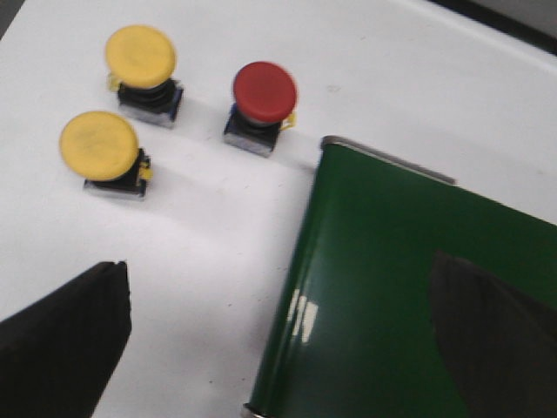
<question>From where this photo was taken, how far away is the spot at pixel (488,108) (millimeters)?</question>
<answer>356mm</answer>
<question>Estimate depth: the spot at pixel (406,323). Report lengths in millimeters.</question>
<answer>234mm</answer>
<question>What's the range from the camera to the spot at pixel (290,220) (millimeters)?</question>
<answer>303mm</answer>
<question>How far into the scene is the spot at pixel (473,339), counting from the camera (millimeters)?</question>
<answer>87mm</answer>
